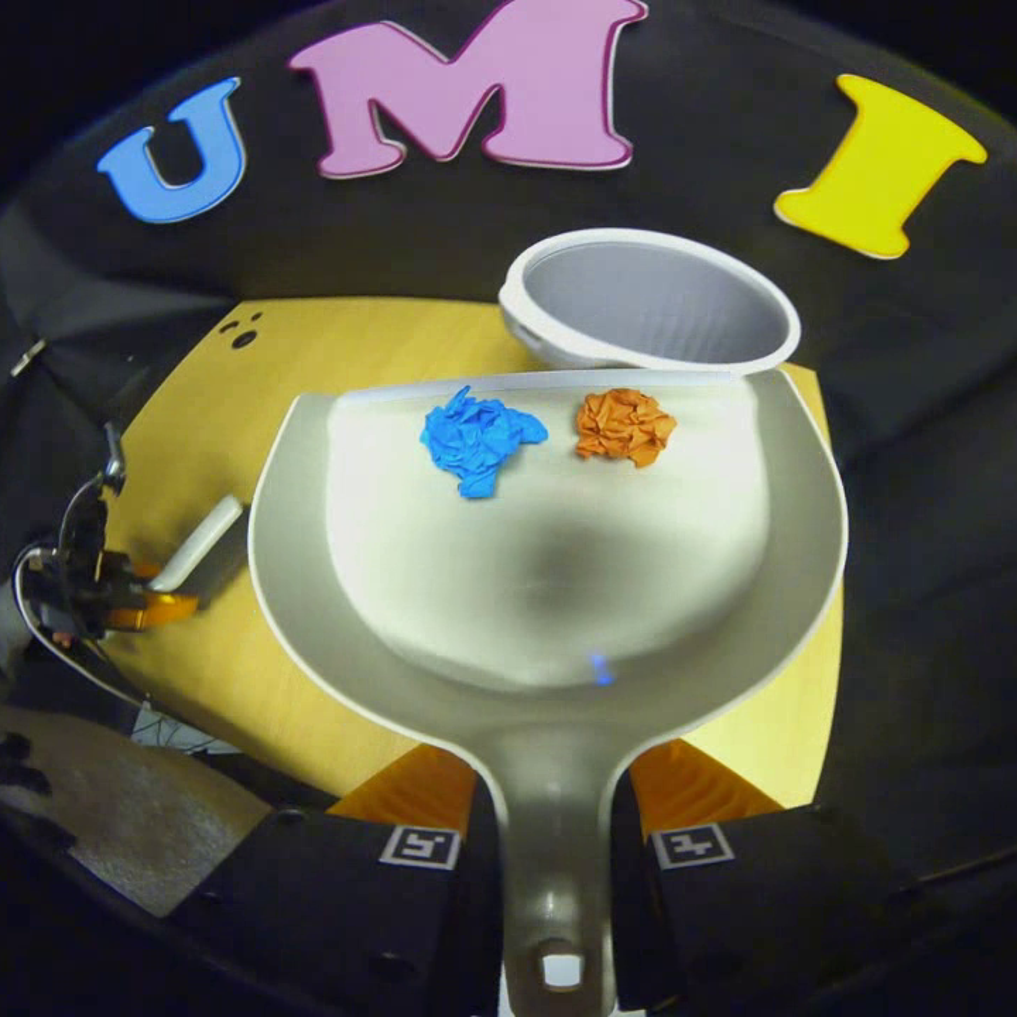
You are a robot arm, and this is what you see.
Give me the width of the orange paper wad located at (x=625, y=427), please.
Answer: Roughly 3.9 cm
Based on this photo, what's the distance between the white dustpan located at (x=550, y=608) and the blue paper wad located at (x=478, y=439)?
Answer: Roughly 7.8 cm
